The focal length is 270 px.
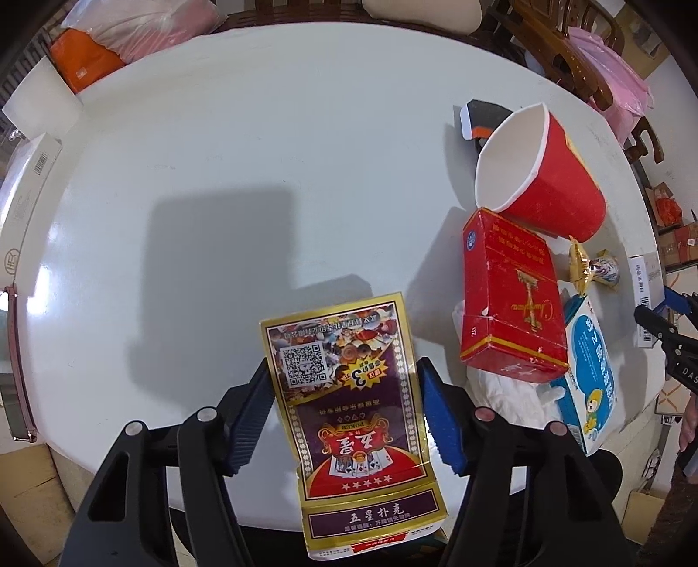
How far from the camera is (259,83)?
162mm

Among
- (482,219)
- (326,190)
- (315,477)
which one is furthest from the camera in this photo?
(326,190)

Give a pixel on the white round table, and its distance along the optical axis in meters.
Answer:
(217, 152), 0.149 meters

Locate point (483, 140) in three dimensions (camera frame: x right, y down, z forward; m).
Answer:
(0.099, -0.111, 0.151)

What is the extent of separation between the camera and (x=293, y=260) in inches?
5.56

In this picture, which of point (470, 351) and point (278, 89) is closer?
point (470, 351)

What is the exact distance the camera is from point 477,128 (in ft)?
0.481

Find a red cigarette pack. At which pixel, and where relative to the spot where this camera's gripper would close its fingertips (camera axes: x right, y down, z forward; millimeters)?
[509, 300], offset (72, -32, -28)

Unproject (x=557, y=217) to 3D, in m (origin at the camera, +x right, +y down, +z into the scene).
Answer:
(0.128, -0.047, 0.120)

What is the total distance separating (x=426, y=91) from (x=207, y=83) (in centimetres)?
19.6

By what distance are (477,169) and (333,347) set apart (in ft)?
0.503

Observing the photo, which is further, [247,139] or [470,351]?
[247,139]

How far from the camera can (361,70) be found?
172 millimetres

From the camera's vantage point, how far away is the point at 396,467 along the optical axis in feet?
0.319

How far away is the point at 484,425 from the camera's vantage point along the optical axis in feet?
0.220

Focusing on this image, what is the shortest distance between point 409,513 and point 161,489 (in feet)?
0.302

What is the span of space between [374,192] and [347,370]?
0.342ft

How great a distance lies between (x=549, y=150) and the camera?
9.4 cm

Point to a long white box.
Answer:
[27, 192]

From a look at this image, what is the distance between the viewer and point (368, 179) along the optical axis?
0.153 metres
